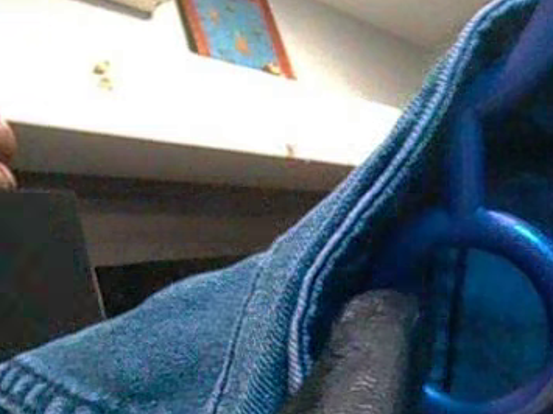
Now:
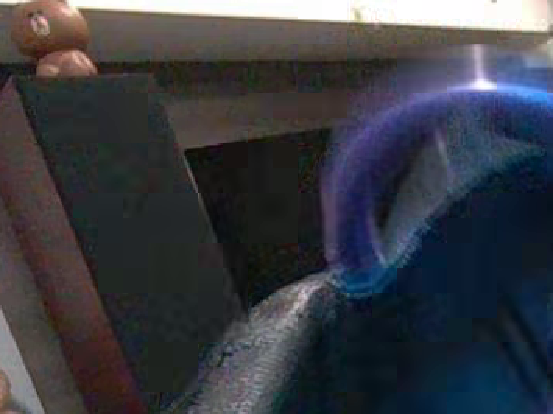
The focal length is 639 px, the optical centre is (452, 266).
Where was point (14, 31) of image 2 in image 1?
out of view
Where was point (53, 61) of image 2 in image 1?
out of view
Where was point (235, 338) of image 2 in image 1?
on the gripper
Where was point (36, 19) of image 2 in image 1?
out of view
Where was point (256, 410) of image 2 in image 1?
on the gripper
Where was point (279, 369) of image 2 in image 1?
on the gripper
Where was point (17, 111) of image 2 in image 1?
out of view
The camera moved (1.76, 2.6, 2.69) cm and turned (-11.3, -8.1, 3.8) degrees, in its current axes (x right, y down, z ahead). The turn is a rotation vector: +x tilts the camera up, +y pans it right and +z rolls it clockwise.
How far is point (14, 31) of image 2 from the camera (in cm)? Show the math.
Match in image 1: out of view, so can't triangulate
Depth by eye: about 103.4 cm
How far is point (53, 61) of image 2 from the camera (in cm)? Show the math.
Match in image 1: out of view, so can't triangulate
Depth by eye: about 104.0 cm
